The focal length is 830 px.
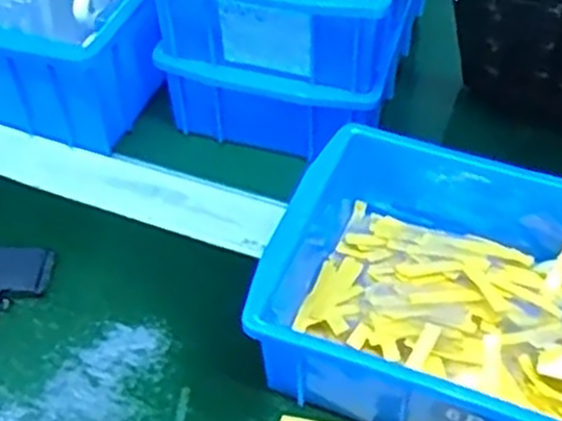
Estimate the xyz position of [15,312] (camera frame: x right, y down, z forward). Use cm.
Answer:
(-13.6, 5.2, 43.0)

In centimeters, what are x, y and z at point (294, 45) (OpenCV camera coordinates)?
(0.7, -8.7, 43.9)

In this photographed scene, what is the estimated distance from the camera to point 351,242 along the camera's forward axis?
431mm

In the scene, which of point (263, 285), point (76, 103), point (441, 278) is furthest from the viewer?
point (76, 103)

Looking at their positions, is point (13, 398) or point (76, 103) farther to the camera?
point (76, 103)

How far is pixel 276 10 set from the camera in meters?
0.429

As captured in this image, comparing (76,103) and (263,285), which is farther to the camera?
(76,103)

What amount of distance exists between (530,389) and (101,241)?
0.233 m

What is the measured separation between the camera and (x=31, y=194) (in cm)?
48.0

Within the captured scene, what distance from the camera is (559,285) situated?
413 millimetres

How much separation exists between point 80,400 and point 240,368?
3.03 inches

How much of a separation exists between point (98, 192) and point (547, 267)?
0.251 meters

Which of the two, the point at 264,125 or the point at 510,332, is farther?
the point at 264,125

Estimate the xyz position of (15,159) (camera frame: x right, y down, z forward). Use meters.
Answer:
(-0.158, -0.030, 0.498)

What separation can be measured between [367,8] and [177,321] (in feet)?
0.602

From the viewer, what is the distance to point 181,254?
0.446 meters

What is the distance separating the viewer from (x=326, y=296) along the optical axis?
41.3cm

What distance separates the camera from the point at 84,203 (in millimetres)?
479

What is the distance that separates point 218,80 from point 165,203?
0.077m

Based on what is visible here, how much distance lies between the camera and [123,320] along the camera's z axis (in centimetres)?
42.8

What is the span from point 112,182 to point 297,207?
5.75 inches

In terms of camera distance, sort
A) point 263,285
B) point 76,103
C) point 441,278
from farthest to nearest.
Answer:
point 76,103 > point 441,278 > point 263,285

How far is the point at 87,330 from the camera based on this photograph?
1.390 ft
